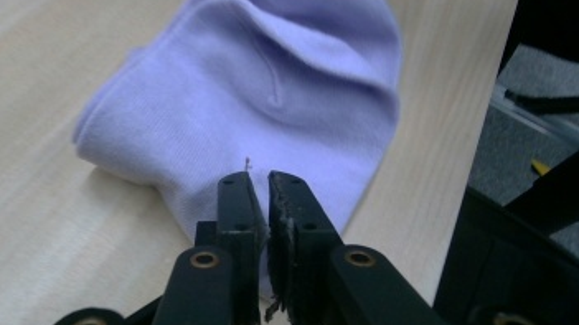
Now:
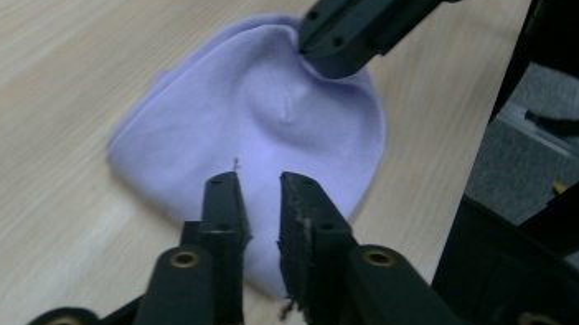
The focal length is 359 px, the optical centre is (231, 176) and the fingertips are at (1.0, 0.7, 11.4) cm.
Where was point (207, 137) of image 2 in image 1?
[194, 120]
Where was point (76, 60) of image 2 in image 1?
[32, 42]
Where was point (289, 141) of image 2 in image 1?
[282, 123]
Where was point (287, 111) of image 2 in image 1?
[275, 93]
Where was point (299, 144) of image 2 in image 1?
[294, 126]
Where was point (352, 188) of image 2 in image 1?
[354, 180]
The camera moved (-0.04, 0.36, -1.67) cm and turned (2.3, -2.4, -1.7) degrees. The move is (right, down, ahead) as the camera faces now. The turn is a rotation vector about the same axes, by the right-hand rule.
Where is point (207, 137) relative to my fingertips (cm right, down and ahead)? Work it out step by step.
Same point in image 1: (194, 120)
Lens distortion: small
Without the rotation = (194, 120) rotated by (-2.3, 2.4, 1.7) degrees = (211, 134)
Disparity in x = 211 - 207 = 4 px, too small to triangulate
Estimated depth ≈ 12.6 cm
Right of the camera = (x - centre x) * depth / focal length = (207 - 231) * 12.6 / 359 = -0.8 cm
Down from the camera = (y - centre y) * depth / focal length = (137 - 176) * 12.6 / 359 = -1.4 cm
Offset = (right, down, depth) - fingertips = (-0.8, -1.4, 12.6) - (1.0, 0.7, 11.4) = (-1.8, -2.1, 1.2) cm
Would the fingertips close on that exact spot? no
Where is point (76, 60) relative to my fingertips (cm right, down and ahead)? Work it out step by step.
Same point in image 1: (32, 42)
Lens distortion: small
Without the rotation = (32, 42) rotated by (-2.3, 2.4, 1.7) degrees = (58, 55)
Disparity in x = 58 - 76 = -18 px
Pixels from centre = 58 - 231 = -173 px
Depth = (focal length * move right - pixels from centre * move ahead) / disparity = (359 * (-0.04) - (-173) * (-1.67)) / (-18) = (-14.36 - 288.91) / (-18) = -303.27 / (-18) = 16.8 cm
Right of the camera = (x - centre x) * depth / focal length = (76 - 231) * 16.8 / 359 = -7.3 cm
Down from the camera = (y - centre y) * depth / focal length = (60 - 176) * 16.8 / 359 = -5.4 cm
Offset = (right, down, depth) - fingertips = (-7.3, -5.4, 16.8) - (1.0, 0.7, 11.4) = (-8.3, -6.1, 5.4) cm
Would the fingertips close on that exact spot? no
